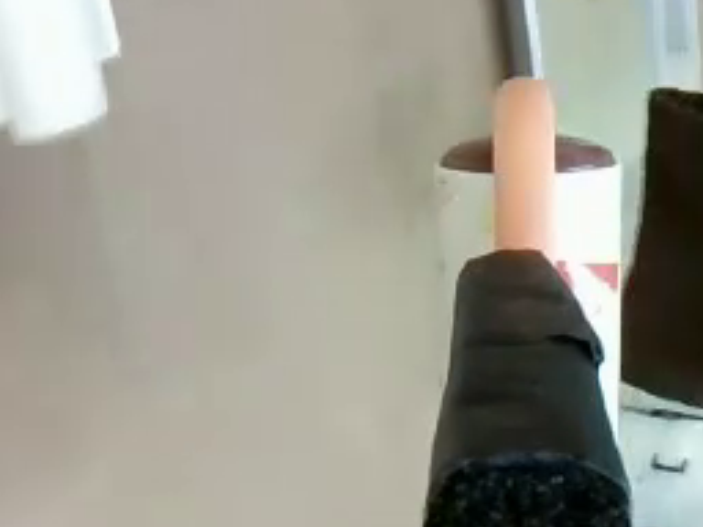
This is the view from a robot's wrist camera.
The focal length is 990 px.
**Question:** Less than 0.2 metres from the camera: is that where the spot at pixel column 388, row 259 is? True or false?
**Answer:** False.

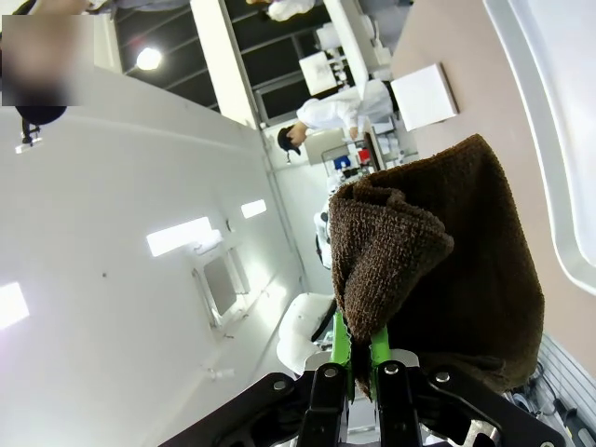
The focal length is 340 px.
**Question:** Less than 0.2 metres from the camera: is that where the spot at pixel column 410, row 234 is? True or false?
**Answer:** True.

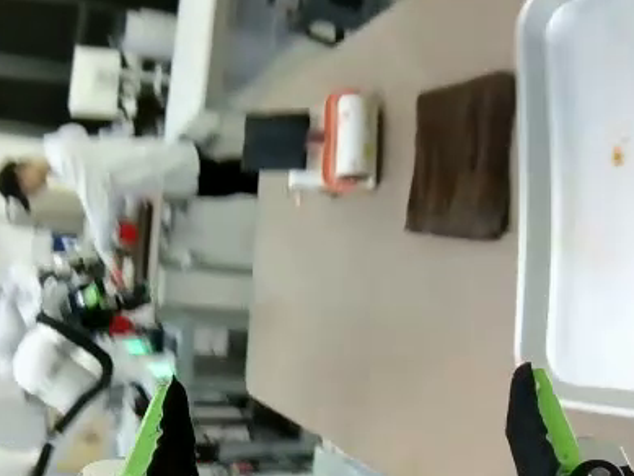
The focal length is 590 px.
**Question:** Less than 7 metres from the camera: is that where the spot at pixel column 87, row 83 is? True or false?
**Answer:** True.

